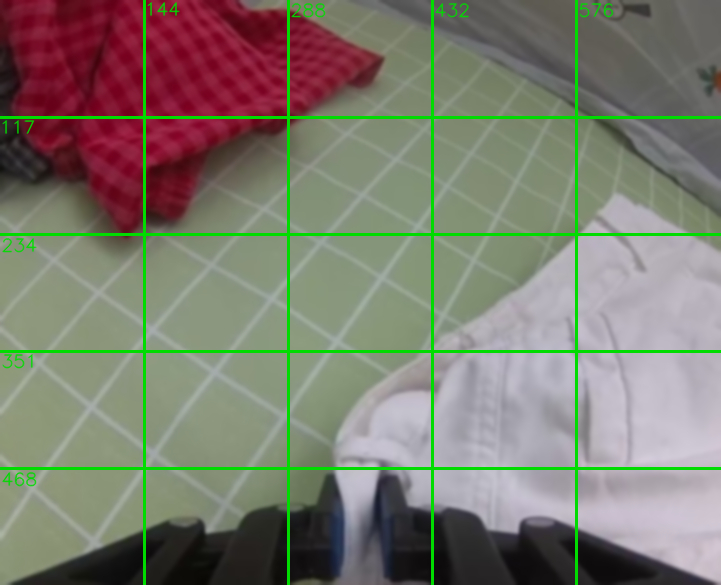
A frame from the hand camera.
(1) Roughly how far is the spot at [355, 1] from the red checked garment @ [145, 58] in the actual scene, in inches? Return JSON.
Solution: {"estimate_in": 11.1}
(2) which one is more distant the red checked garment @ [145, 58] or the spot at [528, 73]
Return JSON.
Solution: {"estimate": "spot at [528, 73]"}
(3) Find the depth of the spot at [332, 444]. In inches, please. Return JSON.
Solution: {"estimate_in": 8.2}
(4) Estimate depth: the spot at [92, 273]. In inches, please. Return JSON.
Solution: {"estimate_in": 9.0}
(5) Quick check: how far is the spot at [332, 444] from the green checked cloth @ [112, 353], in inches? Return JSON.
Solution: {"estimate_in": 4.4}
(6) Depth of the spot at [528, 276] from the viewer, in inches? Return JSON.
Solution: {"estimate_in": 11.3}
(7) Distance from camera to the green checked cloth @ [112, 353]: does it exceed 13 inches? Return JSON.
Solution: {"estimate": false}
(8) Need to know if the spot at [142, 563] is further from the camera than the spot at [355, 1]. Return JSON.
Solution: {"estimate": false}
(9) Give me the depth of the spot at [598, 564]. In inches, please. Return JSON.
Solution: {"estimate_in": 2.9}
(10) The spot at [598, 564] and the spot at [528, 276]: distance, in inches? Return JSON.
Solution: {"estimate_in": 9.1}
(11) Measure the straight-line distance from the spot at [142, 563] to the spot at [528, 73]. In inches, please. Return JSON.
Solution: {"estimate_in": 19.1}
